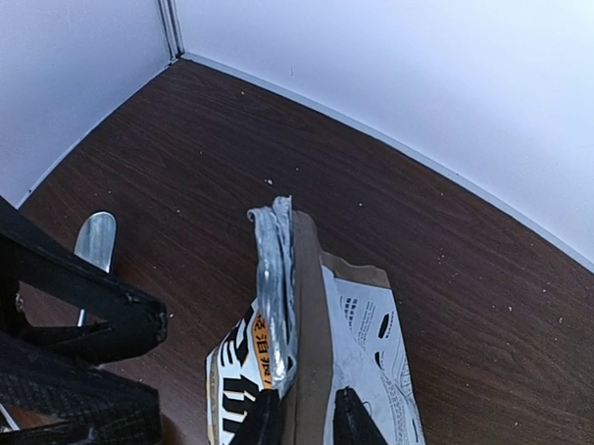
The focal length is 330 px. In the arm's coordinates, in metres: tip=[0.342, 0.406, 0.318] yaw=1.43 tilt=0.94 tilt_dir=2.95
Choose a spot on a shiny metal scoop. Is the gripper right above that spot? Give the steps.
Shiny metal scoop: at (94, 248)
Going straight down, the gripper lands at: (306, 402)
Error right in the image ≈ -0.254 m
Error up in the image ≈ 0.163 m
Image right, in the arm's axes = (cos(yaw), sin(yaw)) = (cos(1.43), sin(1.43)) = (0.140, 0.990)
Image up, in the arm's axes = (-sin(yaw), cos(yaw)) = (-0.990, 0.140)
Move = error right × image right + error up × image up = -0.254 × (0.140, 0.990) + 0.163 × (-0.990, 0.140) = (-0.197, -0.229) m
Goal = tip + move = (0.342, 0.406) + (-0.197, -0.229) = (0.145, 0.177) m
Distance to move = √((-0.197)² + (-0.229)²) = 0.302 m
Lined up (within 0.02 m)? 0.302 ≥ 0.02, so no
